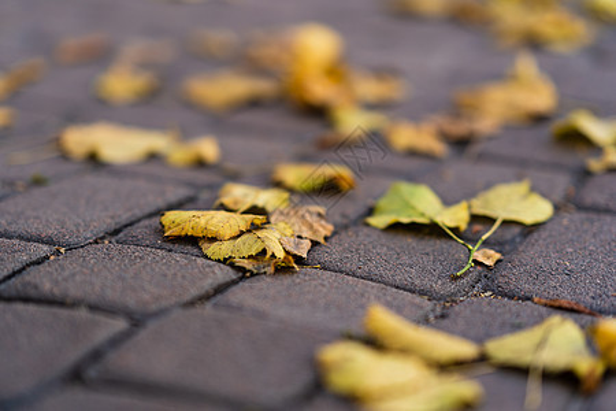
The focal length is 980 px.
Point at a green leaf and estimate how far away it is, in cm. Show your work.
Location: (416, 207)
Edges: (377, 204), (468, 214)
Apparent span = sqrt((468 - 377)^2 + (214 - 204)^2) = 92 px
Real span: about 6.6 cm
Depth = focal length * real span / apparent span = 980 * 6.6 / 92 = 70.3 cm
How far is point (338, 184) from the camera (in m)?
0.78
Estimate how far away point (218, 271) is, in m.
0.61
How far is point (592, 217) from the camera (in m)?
0.72
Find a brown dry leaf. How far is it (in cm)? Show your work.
Location: (418, 339)
Edges: (364, 319), (477, 358)
Apparent span = sqrt((477 - 364)^2 + (358 - 319)^2) = 120 px
Real span: about 6.3 cm
Depth = focal length * real span / apparent span = 980 * 6.3 / 120 = 51.5 cm
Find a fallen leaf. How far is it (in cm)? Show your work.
Location: (548, 351)
Edges: (486, 341), (600, 360)
Apparent span = sqrt((600 - 486)^2 + (360 - 341)^2) = 116 px
Real span: about 6.1 cm
Depth = focal length * real span / apparent span = 980 * 6.1 / 116 = 51.5 cm
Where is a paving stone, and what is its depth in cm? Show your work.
Location: (216, 358)
Edges: (110, 355), (312, 360)
Apparent span = sqrt((312 - 110)^2 + (360 - 355)^2) = 202 px
Real span: about 10.6 cm
Depth = focal length * real span / apparent span = 980 * 10.6 / 202 = 51.4 cm
